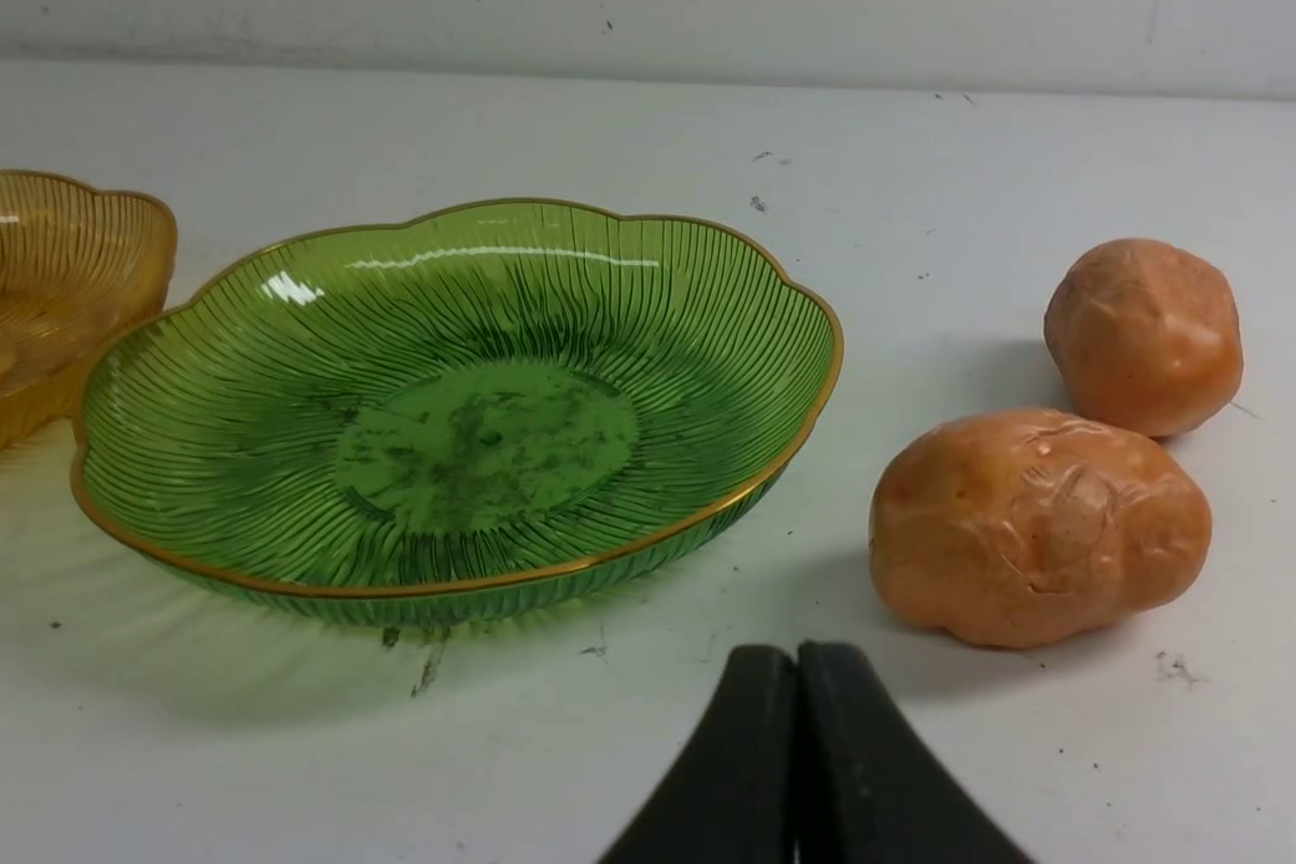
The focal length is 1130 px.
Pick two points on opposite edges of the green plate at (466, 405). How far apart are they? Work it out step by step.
Physical size ~ 23.5 cm
Edges: (72, 487), (842, 344)
Size in pixels = sqrt((842 - 72)**2 + (487 - 344)**2) = 783 px
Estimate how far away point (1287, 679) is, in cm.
31.5
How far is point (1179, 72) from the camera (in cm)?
73.1
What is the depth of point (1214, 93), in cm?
73.5
